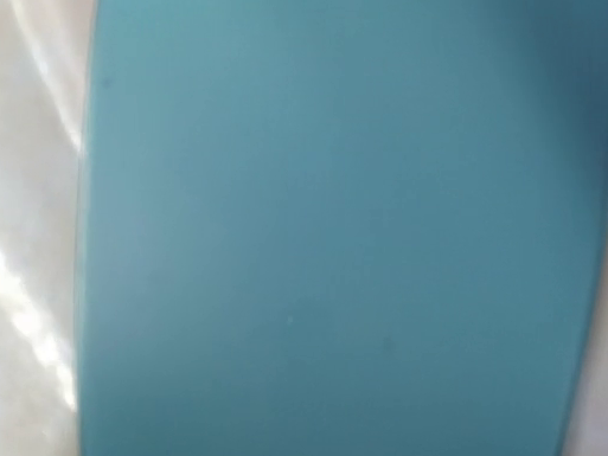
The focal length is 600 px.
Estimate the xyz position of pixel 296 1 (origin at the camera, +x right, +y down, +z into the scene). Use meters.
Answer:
(-0.001, -0.030, 0.078)

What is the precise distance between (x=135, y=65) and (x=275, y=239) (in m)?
0.031

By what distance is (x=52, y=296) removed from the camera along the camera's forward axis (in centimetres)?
8.7

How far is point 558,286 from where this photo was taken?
3.30 inches

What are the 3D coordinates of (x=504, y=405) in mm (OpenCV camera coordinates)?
(30, 26, 85)

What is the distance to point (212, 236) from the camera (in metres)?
0.083

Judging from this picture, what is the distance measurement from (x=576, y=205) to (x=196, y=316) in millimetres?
57

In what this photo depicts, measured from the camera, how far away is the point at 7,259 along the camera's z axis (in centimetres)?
8.6

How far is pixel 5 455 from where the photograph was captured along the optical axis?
9.2cm

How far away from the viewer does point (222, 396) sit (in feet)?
0.280

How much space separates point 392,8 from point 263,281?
0.135 feet

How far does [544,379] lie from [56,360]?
74mm

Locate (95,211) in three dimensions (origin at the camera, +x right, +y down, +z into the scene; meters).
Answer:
(-0.030, -0.002, 0.084)

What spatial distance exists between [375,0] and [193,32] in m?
0.025

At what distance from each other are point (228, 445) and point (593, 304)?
59 millimetres

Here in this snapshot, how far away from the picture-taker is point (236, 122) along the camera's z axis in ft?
0.265

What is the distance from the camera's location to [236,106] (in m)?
0.080

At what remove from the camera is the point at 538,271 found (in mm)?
83
